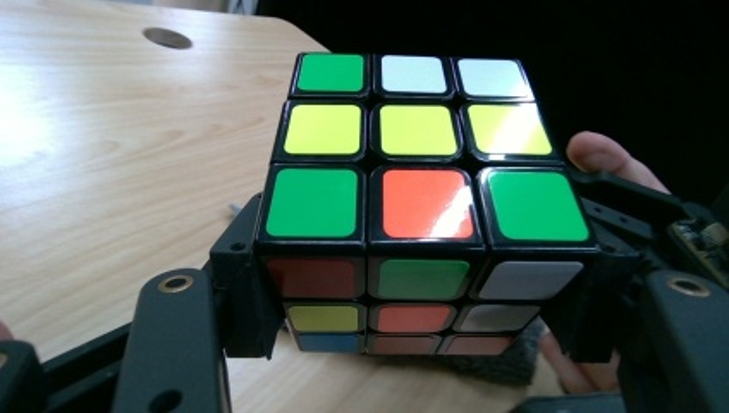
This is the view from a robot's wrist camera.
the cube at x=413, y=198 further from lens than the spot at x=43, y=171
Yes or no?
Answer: no
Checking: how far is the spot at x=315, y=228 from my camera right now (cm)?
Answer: The depth is 6.4 cm.
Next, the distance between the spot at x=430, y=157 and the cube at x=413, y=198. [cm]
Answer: I'd say 1.0 cm.
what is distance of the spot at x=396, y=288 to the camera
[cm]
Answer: Close to 7.1 cm.
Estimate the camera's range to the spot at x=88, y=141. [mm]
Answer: 255 mm from the camera.
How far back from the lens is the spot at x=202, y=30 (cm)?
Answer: The camera is 46.3 cm from the spot at x=202, y=30.
